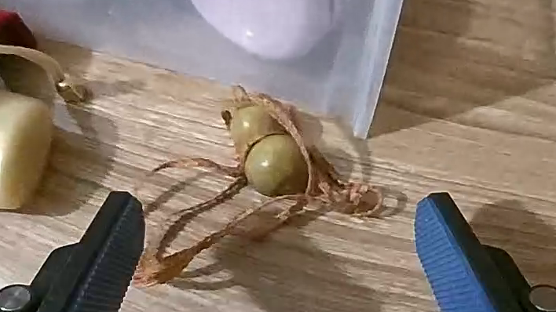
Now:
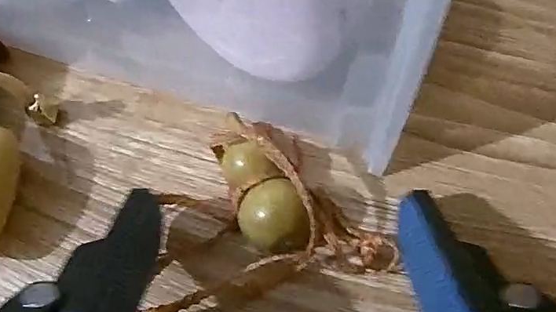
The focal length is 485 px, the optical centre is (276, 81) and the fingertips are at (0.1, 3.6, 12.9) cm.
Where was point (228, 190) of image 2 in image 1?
[236, 150]
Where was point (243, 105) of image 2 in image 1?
[247, 80]
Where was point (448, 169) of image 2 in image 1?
[424, 134]
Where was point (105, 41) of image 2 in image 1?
[125, 30]
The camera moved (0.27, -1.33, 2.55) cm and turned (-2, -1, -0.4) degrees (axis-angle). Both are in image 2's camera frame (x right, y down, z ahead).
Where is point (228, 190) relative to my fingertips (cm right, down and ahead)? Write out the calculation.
In image 1: (236, 150)
Lens distortion: small
With the camera's turn undone = (236, 150) rotated by (2, 1, 0.4) degrees = (244, 132)
Parallax in y = 132 - 190 = -58 px
Pixels from centre = 132 - 81 = 51 px
Depth = (focal length * move down - pixels from centre * move ahead) / parallax = (485 * (-1.33) - 51 * 2.55) / (-58) = (-645.05 - 130.05) / (-58) = -775.1 / (-58) = 13.4 cm
Right of the camera = (x - centre x) * depth / focal length = (228 - 276) * 13.4 / 485 = -1.3 cm
Down from the camera = (y - centre y) * depth / focal length = (190 - 81) * 13.4 / 485 = 3.0 cm
Offset = (right, down, depth) - fingertips = (-1.3, 3.0, 13.4) - (0.1, 3.6, 12.9) = (-1.4, -0.6, 0.5) cm
Would closing now pinch that exact spot? maybe
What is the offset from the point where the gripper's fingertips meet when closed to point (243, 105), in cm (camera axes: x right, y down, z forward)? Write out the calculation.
In image 1: (247, 80)
Lens distortion: small
With the camera's turn undone = (247, 80) rotated by (2, 1, 0.4) degrees = (256, 63)
Parallax in y = 63 - 105 = -42 px
Pixels from centre = 63 - 81 = -18 px
Depth = (focal length * move down - pixels from centre * move ahead) / parallax = (485 * (-1.33) - (-18) * 2.55) / (-42) = (-645.05 - (-45.9)) / (-42) = -599.15 / (-42) = 14.3 cm
Right of the camera = (x - centre x) * depth / focal length = (243 - 276) * 14.3 / 485 = -1.0 cm
Down from the camera = (y - centre y) * depth / focal length = (105 - 81) * 14.3 / 485 = 0.7 cm
Offset = (right, down, depth) - fingertips = (-1.0, 0.7, 14.3) - (0.1, 3.6, 12.9) = (-1.1, -2.9, 1.4) cm
Would closing now pinch that exact spot? no
